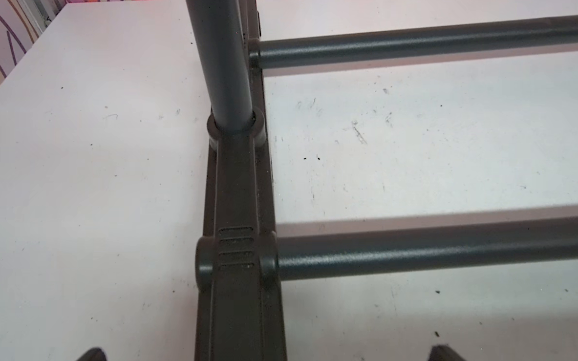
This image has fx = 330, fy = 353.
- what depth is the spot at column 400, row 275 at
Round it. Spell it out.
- Seventeen centimetres.
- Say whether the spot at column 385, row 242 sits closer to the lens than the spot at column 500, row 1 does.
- Yes.
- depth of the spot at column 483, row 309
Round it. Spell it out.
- Sixteen centimetres.
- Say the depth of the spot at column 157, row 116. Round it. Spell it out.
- Twenty-four centimetres.
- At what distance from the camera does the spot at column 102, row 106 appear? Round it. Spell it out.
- Twenty-five centimetres.
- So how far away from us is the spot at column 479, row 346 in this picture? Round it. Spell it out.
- Fifteen centimetres.
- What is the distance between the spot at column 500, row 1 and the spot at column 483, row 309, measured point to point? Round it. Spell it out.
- Thirty-two centimetres.
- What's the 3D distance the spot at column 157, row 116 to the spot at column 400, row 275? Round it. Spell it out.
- Twenty centimetres.
